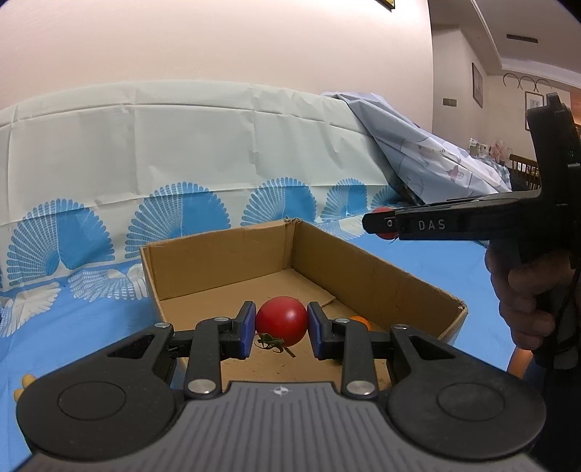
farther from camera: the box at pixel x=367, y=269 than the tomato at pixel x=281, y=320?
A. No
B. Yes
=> B.
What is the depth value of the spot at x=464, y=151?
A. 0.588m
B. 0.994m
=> B.
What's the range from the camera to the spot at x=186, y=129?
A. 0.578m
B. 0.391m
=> A.
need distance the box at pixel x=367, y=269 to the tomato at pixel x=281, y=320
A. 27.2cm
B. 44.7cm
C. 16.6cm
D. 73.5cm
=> A.
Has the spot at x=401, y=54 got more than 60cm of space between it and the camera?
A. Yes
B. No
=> A.
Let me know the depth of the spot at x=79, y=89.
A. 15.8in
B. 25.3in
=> A.
